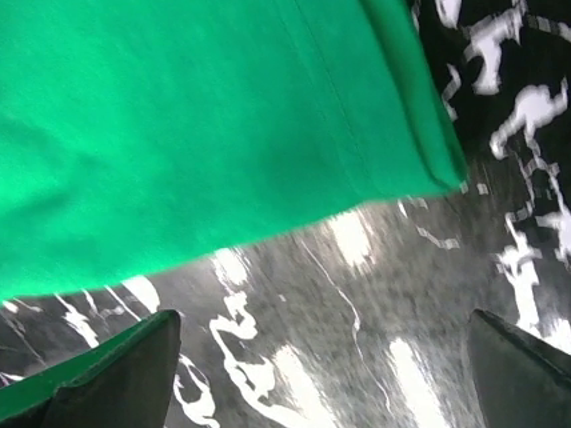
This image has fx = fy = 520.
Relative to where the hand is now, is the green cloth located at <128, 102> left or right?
Going by the photo, left.

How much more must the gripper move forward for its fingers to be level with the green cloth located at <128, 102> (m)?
Around 0.060 metres to go.

